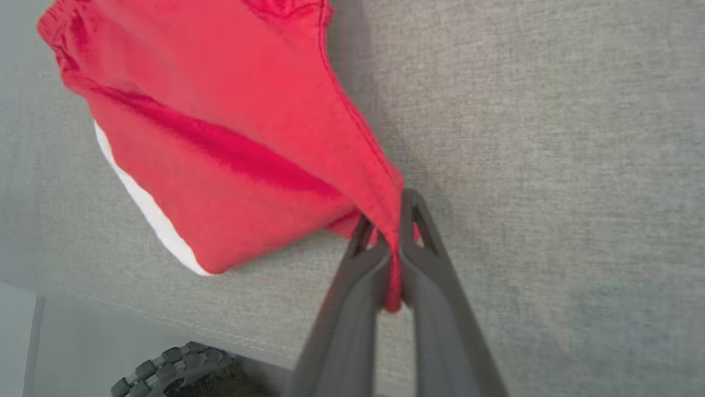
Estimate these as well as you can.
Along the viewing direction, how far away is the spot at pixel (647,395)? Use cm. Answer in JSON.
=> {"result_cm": 11.3}
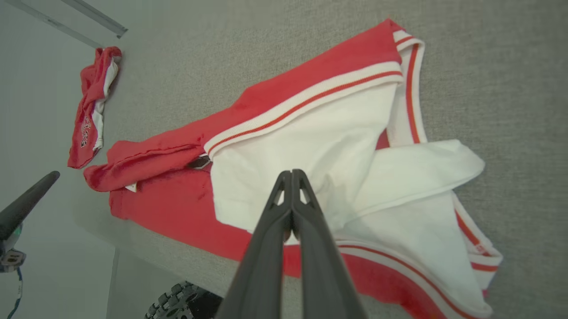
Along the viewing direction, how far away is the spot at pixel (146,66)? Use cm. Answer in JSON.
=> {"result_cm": 37.6}
